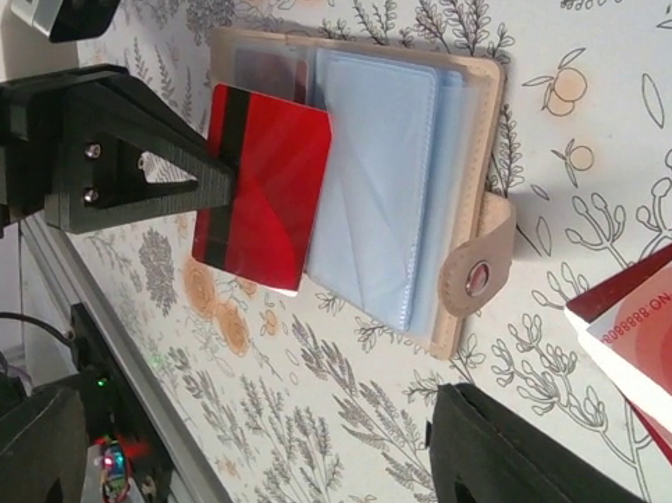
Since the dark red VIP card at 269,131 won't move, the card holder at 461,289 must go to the left in the image to meet it.
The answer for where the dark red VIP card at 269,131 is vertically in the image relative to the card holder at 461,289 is up.
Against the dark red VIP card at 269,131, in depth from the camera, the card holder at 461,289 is closer.
